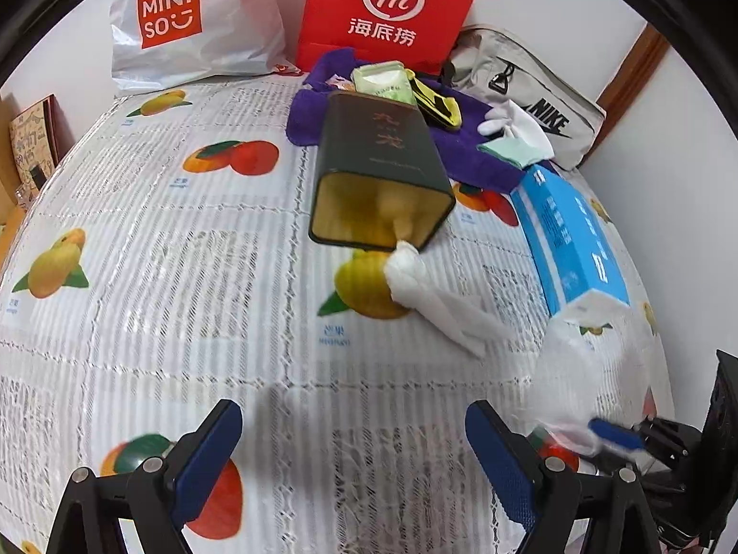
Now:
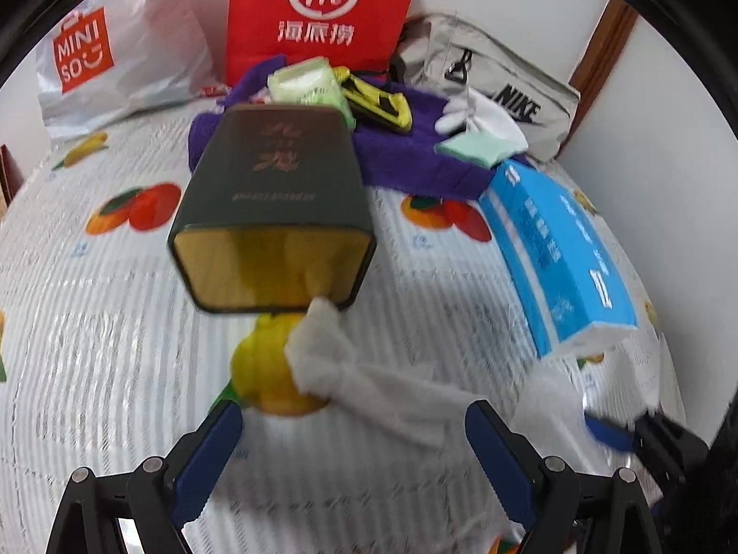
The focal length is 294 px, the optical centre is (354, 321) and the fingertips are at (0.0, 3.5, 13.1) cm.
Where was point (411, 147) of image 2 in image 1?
[459, 144]
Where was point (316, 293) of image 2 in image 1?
[400, 237]
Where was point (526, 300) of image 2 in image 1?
[543, 273]
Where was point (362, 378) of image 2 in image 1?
[436, 298]
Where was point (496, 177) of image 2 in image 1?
[526, 177]
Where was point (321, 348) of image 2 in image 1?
[406, 273]
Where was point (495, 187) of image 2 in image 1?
[524, 185]
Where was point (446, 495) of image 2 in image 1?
[486, 395]
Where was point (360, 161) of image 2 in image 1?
[438, 150]
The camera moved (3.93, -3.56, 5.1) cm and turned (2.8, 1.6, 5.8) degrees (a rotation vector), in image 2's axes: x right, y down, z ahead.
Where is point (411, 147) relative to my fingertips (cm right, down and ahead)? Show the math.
In image 1: (459, 144)
Lens distortion: too large to triangulate
Estimated depth ≈ 18.9 cm
Right of the camera ≈ 4.3 cm
Down from the camera ≈ -13.0 cm
Offset = (right, down, depth) − fingertips = (4.3, -13.0, 18.9) − (0.0, 3.5, 13.1) = (4.3, -16.5, 5.8) cm
Between the fingers? no
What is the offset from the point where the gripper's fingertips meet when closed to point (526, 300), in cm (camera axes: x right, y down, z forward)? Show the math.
In image 1: (543, 273)
Lens distortion: too large to triangulate
Estimated depth ≈ 18.5 cm
Right of the camera ≈ 12.4 cm
Down from the camera ≈ -1.5 cm
Offset = (right, down, depth) − fingertips = (12.4, -1.5, 18.5) − (0.0, 3.5, 13.1) = (12.4, -5.0, 5.4) cm
Between the fingers? no
